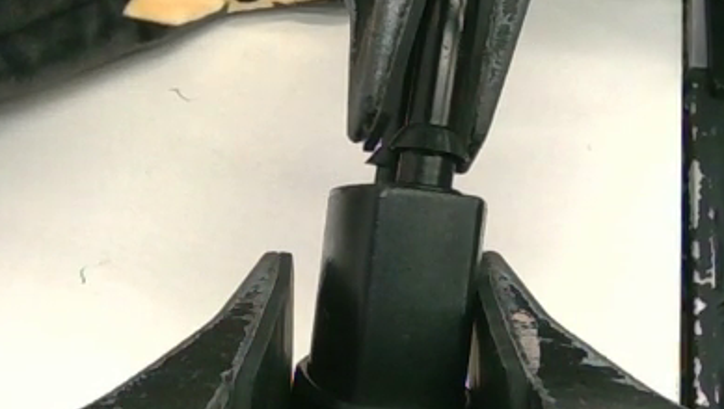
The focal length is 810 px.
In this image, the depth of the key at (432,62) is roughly 5 inches.
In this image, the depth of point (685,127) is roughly 18 inches.
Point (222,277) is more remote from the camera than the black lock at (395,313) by 12 inches.
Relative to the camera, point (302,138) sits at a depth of 19 inches.
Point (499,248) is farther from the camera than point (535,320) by 12 inches.
